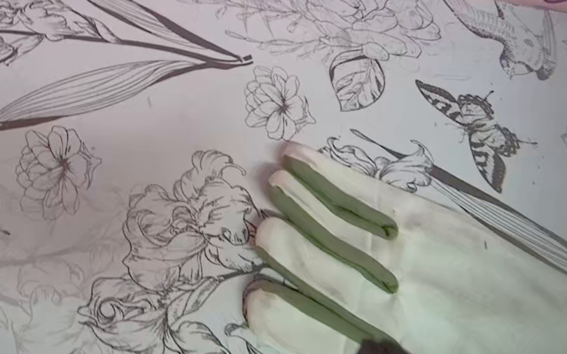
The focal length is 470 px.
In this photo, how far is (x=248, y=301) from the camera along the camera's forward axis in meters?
0.292

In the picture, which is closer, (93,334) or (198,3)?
(93,334)

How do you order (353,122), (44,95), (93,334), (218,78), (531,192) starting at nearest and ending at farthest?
(93,334) < (44,95) < (218,78) < (353,122) < (531,192)

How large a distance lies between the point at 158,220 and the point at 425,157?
0.209 meters

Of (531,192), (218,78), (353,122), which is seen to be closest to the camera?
(218,78)

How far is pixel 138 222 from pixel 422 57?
28.9 cm

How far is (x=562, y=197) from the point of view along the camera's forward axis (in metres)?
0.425

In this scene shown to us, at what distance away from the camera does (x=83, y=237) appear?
0.274 meters

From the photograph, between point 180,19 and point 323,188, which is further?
point 180,19

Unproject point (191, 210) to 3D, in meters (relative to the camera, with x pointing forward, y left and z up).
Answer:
(0.309, 0.061, -0.020)

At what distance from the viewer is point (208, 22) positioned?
0.387m

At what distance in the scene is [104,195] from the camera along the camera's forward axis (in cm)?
29.0

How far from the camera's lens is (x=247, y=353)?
28.6 cm

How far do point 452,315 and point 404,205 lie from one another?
0.213 ft

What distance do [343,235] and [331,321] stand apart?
5.0 cm

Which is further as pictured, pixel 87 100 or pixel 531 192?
pixel 531 192

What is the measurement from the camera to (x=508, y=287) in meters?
0.355

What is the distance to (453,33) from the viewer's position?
481mm

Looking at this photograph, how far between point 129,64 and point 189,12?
0.078 meters

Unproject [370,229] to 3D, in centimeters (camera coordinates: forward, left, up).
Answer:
(33.9, -4.9, -2.9)

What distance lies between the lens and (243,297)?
298 millimetres

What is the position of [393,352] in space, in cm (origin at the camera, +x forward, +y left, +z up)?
(10.0, -1.7, -2.9)

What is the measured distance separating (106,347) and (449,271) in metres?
0.212
